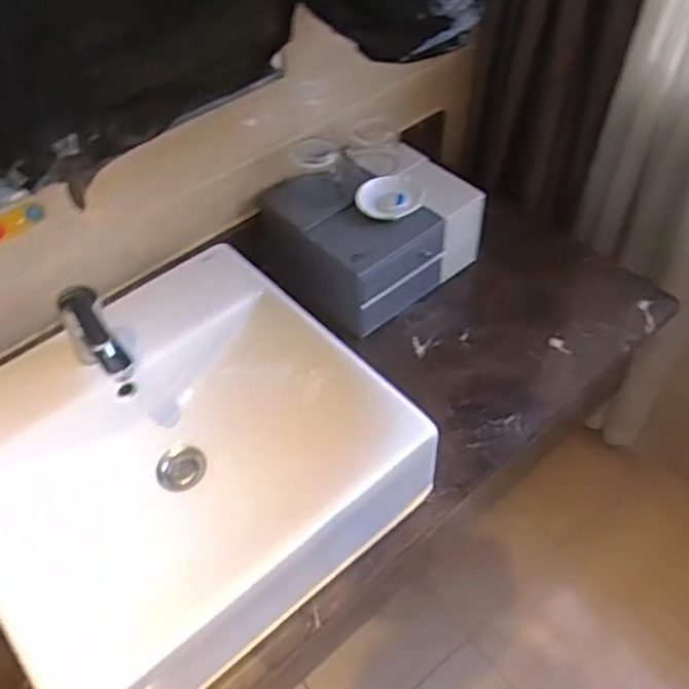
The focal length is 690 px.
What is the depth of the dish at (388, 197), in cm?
101.4
